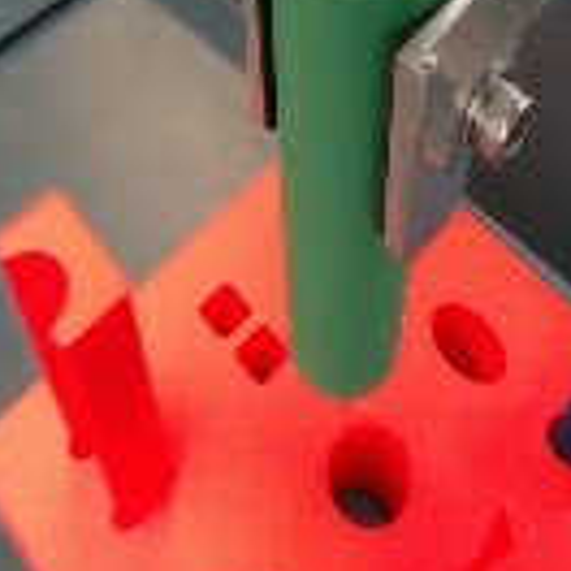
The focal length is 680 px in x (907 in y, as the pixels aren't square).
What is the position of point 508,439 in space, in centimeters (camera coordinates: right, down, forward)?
(9.5, 4.9, 28.3)

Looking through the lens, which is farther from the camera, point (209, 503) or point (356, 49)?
point (209, 503)

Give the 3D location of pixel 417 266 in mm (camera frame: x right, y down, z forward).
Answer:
(64, -7, 323)

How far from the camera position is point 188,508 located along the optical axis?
26.9 centimetres

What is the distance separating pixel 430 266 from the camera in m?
0.323

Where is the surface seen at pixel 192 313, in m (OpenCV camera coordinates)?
(-0.042, 0.010, 0.310)

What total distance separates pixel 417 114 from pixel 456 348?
0.234m

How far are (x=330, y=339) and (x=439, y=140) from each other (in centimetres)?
6.3

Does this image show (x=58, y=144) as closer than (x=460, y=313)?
No

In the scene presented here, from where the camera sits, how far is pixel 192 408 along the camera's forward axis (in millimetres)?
289

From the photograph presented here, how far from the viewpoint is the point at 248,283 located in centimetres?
31.8

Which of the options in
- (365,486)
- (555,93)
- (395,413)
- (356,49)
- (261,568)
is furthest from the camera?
(555,93)

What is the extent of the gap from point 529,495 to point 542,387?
41 mm

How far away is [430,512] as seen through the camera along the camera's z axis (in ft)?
0.881

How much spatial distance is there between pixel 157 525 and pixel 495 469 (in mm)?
138

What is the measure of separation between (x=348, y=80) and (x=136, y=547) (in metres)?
0.188

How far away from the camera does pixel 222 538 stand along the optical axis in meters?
0.264

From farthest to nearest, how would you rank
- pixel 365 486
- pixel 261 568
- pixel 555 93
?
pixel 555 93, pixel 365 486, pixel 261 568

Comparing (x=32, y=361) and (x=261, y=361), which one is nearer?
(x=261, y=361)

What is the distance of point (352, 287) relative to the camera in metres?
0.156

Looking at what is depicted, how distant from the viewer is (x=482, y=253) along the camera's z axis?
0.327 metres

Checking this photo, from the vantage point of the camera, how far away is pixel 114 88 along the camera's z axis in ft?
1.468

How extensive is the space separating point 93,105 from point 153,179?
0.211 ft
